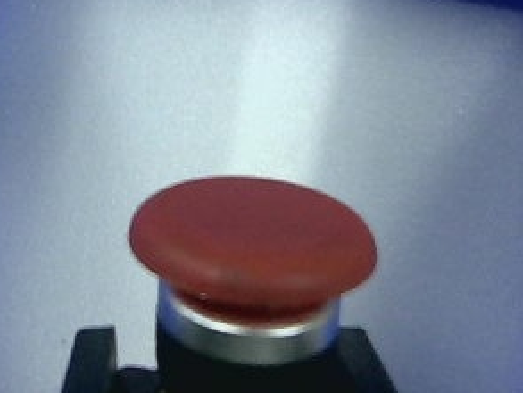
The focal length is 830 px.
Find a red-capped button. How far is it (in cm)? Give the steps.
Position in the image: (249, 247)
Opposite edges: (132, 248), (375, 248)
Span in pixels = 375 - 132 = 243 px
Physical span ≈ 4.0 cm
Distance = focal length * physical span / span in pixels = 830 * 4.0 / 243 = 13.7 cm
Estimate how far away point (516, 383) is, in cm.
24.1
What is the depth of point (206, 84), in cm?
23.1
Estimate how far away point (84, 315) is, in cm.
24.2
